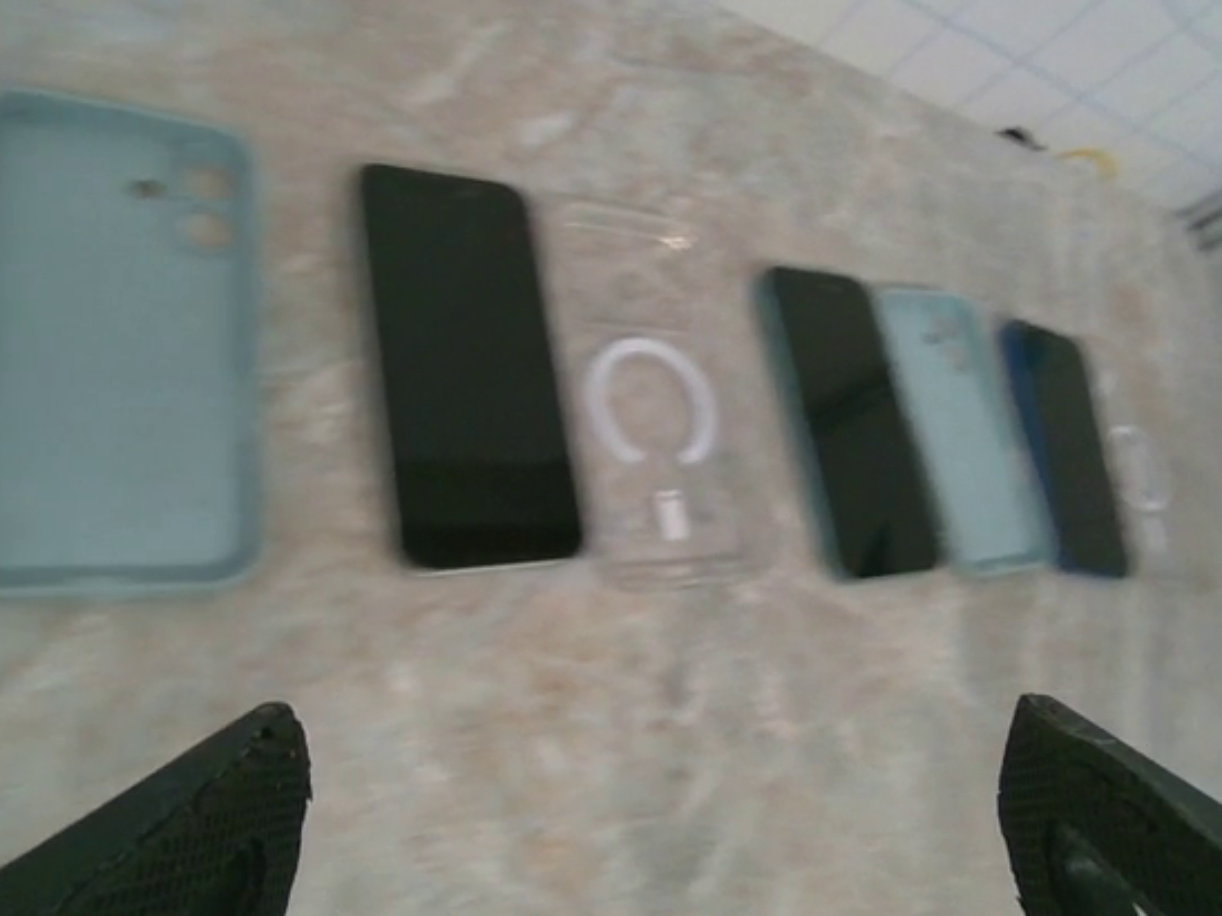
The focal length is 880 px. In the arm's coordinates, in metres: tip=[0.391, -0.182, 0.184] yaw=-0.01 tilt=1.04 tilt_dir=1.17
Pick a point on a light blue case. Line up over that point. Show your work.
Light blue case: pixel (101, 365)
Where the gripper would land: (293, 811)
Offset right in the image ≈ -0.070 m
Offset up in the image ≈ 0.113 m
Image right, in the arm's axes = (cos(yaw), sin(yaw)) = (cos(-0.01), sin(-0.01)) = (1.000, -0.010)
Image up, in the arm's axes = (-sin(yaw), cos(yaw)) = (0.010, 1.000)
Move = offset right × image right + offset up × image up = -0.070 × (1.000, -0.010) + 0.113 × (0.010, 1.000) = (-0.069, 0.114) m
Goal = tip + move = (0.391, -0.182) + (-0.069, 0.114) = (0.322, -0.068) m
Distance to move = √((-0.069)² + 0.114²) = 0.133 m
Lined up before the move (within 0.02 m)? 0.133 ≥ 0.02, so no
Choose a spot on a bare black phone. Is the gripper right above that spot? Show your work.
Bare black phone: pixel (468, 365)
Where the gripper would land: (293, 811)
Offset right in the image ≈ 0.033 m
Offset up in the image ≈ 0.141 m
Image right, in the arm's axes = (cos(yaw), sin(yaw)) = (cos(-0.01), sin(-0.01)) = (1.000, -0.010)
Image up, in the arm's axes = (-sin(yaw), cos(yaw)) = (0.010, 1.000)
Move = offset right × image right + offset up × image up = 0.033 × (1.000, -0.010) + 0.141 × (0.010, 1.000) = (0.034, 0.141) m
Goal = tip + move = (0.391, -0.182) + (0.034, 0.141) = (0.425, -0.041) m
Distance to move = √(0.034² + 0.141²) = 0.145 m
Lined up (within 0.02 m)? 0.145 ≥ 0.02, so no
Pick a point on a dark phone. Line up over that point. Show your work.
Dark phone: pixel (852, 425)
Where the gripper would land: (293, 811)
Offset right in the image ≈ 0.211 m
Offset up in the image ≈ 0.165 m
Image right, in the arm's axes = (cos(yaw), sin(yaw)) = (cos(-0.01), sin(-0.01)) = (1.000, -0.010)
Image up, in the arm's axes = (-sin(yaw), cos(yaw)) = (0.010, 1.000)
Move = offset right × image right + offset up × image up = 0.211 × (1.000, -0.010) + 0.165 × (0.010, 1.000) = (0.213, 0.163) m
Goal = tip + move = (0.391, -0.182) + (0.213, 0.163) = (0.604, -0.019) m
Distance to move = √(0.213² + 0.163²) = 0.268 m
Lined up before the move (within 0.02 m)? 0.268 ≥ 0.02, so no
